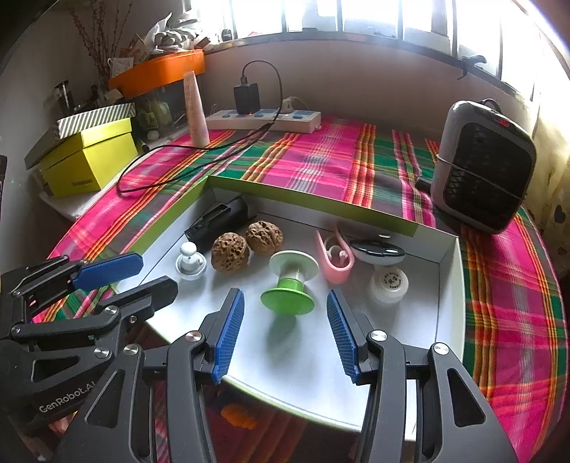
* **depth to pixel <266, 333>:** 14 centimetres.
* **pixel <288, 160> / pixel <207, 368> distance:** 27 centimetres.
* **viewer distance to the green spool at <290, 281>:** 13 centimetres.
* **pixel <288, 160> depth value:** 29 centimetres.
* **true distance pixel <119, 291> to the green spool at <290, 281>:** 14 centimetres.
